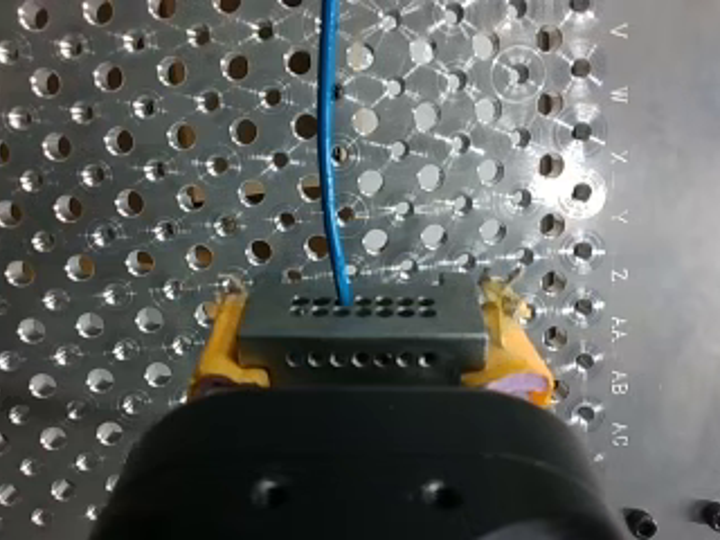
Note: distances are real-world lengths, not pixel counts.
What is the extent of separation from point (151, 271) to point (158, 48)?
0.07 metres

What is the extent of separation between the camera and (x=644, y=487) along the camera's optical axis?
10.00 inches

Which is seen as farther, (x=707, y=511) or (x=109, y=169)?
(x=707, y=511)

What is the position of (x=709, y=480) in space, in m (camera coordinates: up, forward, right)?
(-0.079, 0.255, 0.132)

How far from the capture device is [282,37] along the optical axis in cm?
21.7

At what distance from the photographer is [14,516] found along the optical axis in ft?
0.81

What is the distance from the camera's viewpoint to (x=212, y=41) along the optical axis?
8.53 inches

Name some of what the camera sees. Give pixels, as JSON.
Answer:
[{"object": "dark connector", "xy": [358, 331]}]

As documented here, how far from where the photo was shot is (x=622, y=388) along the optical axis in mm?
246

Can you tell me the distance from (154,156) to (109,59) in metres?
0.03

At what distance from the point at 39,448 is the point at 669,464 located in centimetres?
23.1

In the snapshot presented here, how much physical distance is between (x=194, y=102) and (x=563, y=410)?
16.8 centimetres

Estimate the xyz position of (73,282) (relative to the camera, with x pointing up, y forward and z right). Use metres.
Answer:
(-0.004, 0.230, -0.098)

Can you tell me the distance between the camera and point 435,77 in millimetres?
222

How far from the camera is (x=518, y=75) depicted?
0.22 metres

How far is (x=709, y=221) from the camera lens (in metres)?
0.23
